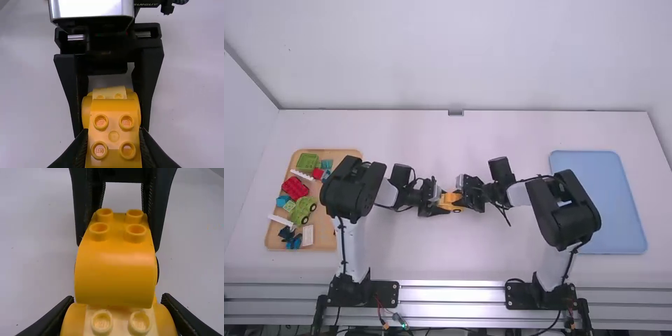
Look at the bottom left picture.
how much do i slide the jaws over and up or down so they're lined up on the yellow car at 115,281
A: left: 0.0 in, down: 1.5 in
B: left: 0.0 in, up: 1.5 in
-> B
